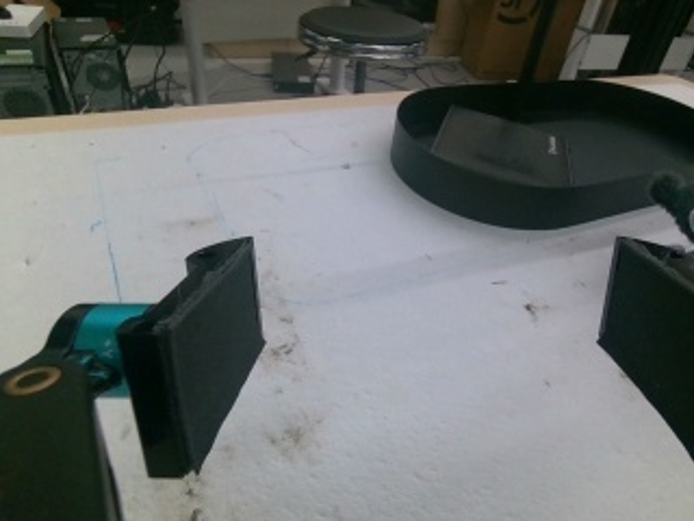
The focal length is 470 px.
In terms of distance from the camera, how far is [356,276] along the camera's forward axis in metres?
0.233

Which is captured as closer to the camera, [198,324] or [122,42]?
[198,324]

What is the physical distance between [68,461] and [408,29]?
4.028 feet

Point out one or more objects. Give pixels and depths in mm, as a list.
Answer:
- black oval tray [495, 196]: 264 mm

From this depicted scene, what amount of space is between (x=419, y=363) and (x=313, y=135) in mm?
214

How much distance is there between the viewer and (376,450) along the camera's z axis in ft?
0.533

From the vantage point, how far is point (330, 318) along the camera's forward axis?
210 millimetres

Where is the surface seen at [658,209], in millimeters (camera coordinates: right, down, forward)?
(218, -36, 309)

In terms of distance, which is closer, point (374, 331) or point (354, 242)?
point (374, 331)

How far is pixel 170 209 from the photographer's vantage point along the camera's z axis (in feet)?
0.871

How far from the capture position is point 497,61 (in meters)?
2.377

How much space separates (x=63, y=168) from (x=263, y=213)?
124 millimetres

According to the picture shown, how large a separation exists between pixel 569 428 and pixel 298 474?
10.2cm

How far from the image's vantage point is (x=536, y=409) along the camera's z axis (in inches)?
7.02

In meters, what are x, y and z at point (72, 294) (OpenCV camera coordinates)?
(-0.116, 0.014, 0.212)

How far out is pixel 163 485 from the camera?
15.1 cm

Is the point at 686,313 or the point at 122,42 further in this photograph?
the point at 122,42

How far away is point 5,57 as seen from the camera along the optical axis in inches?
46.39
